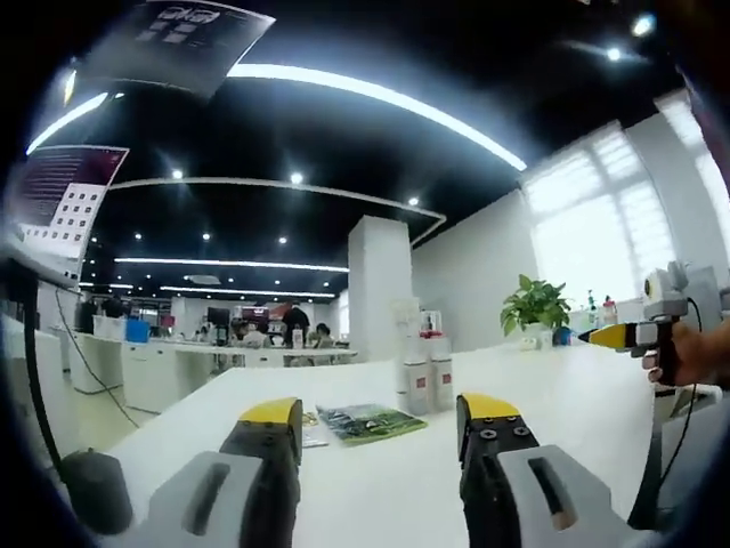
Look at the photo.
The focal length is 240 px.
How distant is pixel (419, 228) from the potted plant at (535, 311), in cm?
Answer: 299.4 cm.
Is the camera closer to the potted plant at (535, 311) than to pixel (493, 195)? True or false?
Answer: True.
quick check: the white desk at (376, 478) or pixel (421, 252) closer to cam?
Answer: The white desk at (376, 478).
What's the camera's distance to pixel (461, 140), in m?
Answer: 2.025 m.
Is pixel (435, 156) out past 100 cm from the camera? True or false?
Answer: True.
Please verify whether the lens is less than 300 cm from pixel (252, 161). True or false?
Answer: True.
